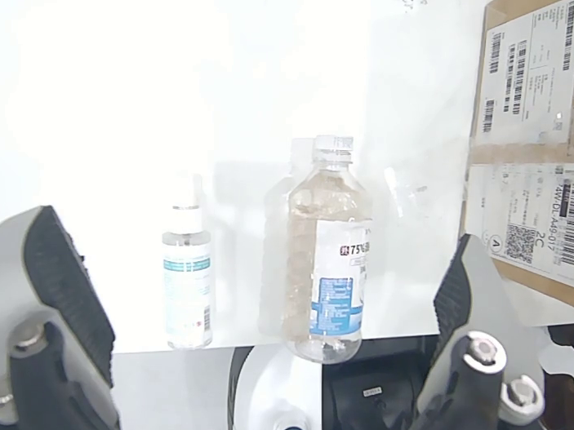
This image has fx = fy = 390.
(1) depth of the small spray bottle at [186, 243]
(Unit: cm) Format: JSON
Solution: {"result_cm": 30.1}
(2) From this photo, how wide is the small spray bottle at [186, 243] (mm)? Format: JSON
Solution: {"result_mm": 37}
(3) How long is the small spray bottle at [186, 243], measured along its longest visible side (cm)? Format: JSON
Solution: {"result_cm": 14.0}
